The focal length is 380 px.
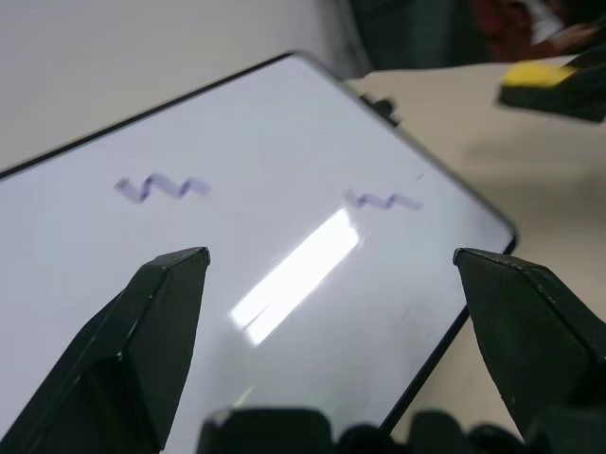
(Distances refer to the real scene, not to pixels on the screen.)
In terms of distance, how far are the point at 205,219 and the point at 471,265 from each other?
0.455 ft

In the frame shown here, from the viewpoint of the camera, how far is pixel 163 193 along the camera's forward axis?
19.8 cm

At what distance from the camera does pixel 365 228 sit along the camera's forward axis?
22.3cm

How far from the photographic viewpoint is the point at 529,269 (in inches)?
3.00

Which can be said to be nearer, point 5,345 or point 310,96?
point 5,345

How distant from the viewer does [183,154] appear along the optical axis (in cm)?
21.4

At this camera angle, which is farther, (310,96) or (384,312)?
(310,96)

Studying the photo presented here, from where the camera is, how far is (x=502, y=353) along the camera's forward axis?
0.081 meters

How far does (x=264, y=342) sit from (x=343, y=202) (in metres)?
0.098

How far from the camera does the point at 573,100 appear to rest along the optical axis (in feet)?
0.599

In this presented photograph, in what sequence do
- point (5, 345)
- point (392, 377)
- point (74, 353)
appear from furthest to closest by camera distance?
point (392, 377)
point (5, 345)
point (74, 353)

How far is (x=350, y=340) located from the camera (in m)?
0.182

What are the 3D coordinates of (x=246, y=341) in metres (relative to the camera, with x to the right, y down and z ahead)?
(-0.026, 0.051, 0.170)

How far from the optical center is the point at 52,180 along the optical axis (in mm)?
185

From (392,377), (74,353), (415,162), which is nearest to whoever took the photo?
(74,353)

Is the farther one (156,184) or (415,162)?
(415,162)

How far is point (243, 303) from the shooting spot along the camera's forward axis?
17.9cm

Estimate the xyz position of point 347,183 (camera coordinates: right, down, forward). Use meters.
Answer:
(0.027, -0.029, 0.238)

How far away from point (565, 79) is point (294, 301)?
173mm

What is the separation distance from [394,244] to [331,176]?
5.8cm

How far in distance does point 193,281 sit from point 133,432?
3.6cm

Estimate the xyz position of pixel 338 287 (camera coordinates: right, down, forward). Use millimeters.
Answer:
(18, 30, 197)

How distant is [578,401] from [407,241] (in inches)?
6.56
